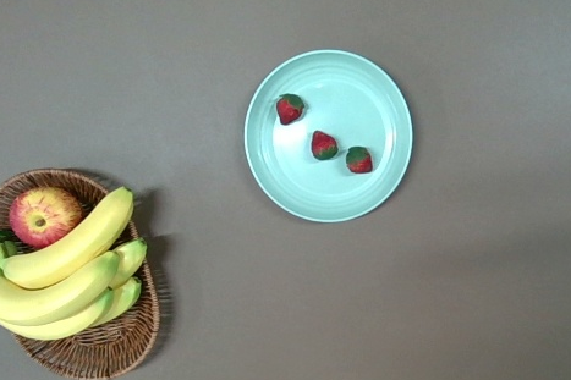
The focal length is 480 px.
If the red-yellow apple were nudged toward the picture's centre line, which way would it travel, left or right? Right.
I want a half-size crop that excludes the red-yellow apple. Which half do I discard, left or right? Left.
